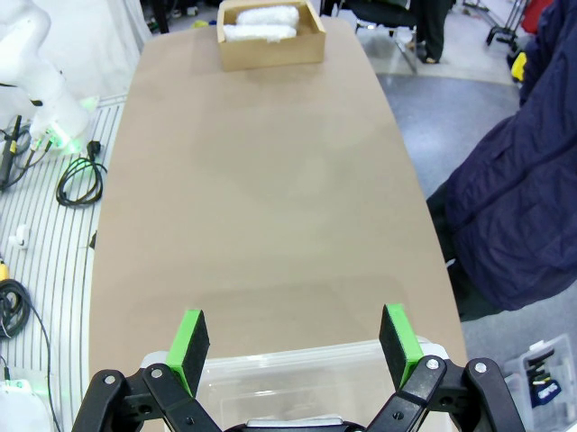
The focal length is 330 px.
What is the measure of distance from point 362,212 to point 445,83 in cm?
210.6

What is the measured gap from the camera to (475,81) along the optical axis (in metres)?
2.145

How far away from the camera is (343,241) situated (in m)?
0.523

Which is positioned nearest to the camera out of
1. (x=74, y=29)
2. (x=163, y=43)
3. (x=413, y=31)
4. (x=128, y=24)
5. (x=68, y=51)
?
(x=163, y=43)

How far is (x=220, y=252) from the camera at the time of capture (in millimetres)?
514

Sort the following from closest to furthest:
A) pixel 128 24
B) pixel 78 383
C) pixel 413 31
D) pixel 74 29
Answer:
1. pixel 78 383
2. pixel 74 29
3. pixel 128 24
4. pixel 413 31

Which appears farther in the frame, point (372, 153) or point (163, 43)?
point (163, 43)

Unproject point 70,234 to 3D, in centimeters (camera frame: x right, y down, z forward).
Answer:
(-52.8, 2.8, 67.3)

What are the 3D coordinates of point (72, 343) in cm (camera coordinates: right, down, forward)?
(-46.1, 25.7, 55.9)

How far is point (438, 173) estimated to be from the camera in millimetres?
1714

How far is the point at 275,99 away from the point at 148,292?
46.2 cm

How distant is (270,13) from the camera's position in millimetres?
710

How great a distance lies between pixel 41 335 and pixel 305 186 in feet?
2.182

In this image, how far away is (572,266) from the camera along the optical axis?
0.405 m

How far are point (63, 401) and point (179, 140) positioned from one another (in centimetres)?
61.0

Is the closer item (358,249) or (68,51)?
(358,249)

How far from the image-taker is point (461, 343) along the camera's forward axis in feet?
1.455

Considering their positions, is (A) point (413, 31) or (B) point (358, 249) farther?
(A) point (413, 31)

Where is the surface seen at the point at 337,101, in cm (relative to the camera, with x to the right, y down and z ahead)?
(10.3, -26.1, 67.0)

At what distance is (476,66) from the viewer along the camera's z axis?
225.3cm

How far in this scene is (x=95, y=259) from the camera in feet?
1.655

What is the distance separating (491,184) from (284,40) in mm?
528

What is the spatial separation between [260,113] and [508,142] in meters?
0.480
